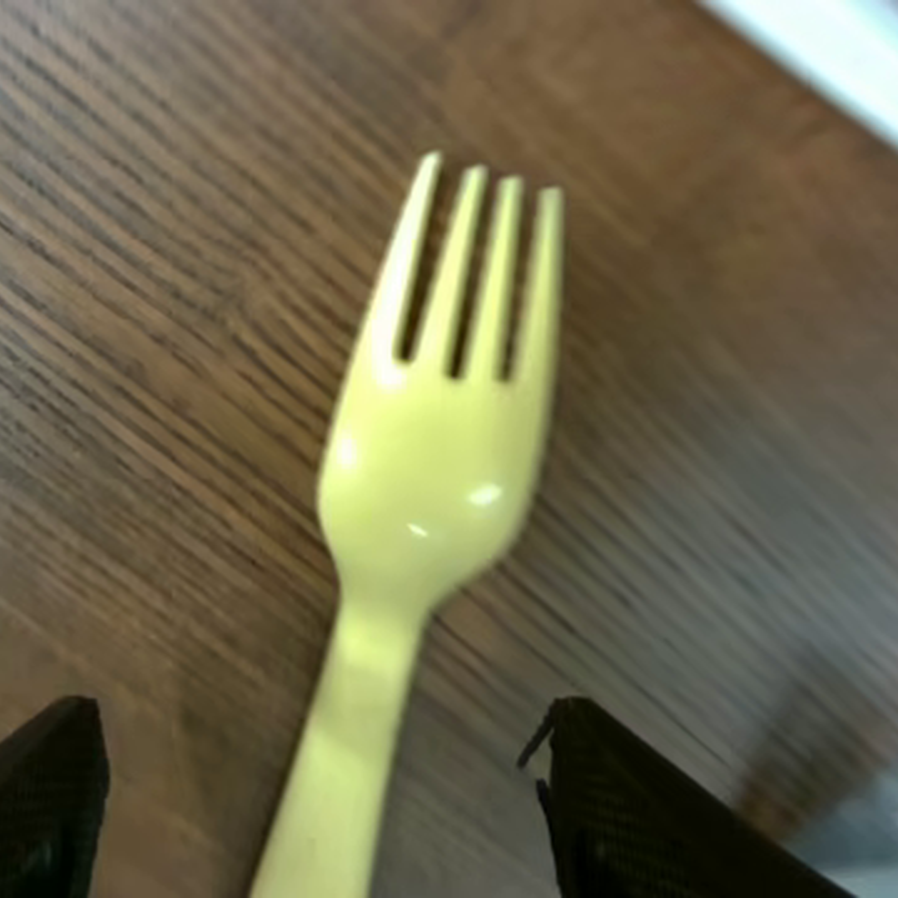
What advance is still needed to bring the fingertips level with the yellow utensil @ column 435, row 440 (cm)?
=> 2.2 cm
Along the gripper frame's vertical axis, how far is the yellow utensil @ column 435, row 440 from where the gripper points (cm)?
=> up by 2.8 cm
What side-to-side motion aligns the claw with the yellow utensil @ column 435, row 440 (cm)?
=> right by 1.4 cm
